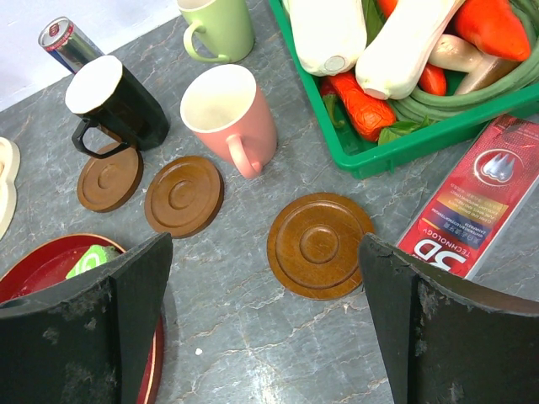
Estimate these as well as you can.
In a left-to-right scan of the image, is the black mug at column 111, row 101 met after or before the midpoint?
before
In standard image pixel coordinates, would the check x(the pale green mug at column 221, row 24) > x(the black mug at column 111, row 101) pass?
yes
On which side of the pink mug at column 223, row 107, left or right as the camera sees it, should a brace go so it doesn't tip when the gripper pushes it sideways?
left
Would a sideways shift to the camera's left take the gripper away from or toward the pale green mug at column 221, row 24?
toward
